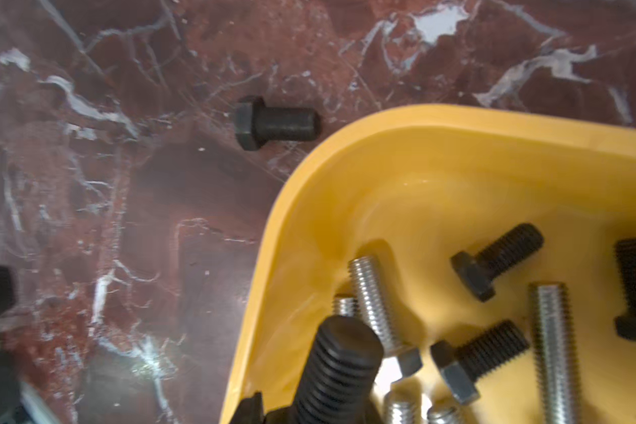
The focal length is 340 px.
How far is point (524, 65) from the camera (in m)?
0.140
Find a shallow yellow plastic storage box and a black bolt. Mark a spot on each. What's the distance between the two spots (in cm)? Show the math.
Shallow yellow plastic storage box: pixel (413, 187), depth ≈ 15.2 cm
Black bolt: pixel (478, 269), depth ≈ 13.1 cm
Difference in the image plane ≈ 3.6 cm
Depth difference = 15.2 − 13.1 = 2.1 cm
Total distance = √(difference in the image plane² + depth difference²) = √(3.6² + 2.1²) = 4.2 cm
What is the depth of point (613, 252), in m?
0.126
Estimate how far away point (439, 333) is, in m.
0.152
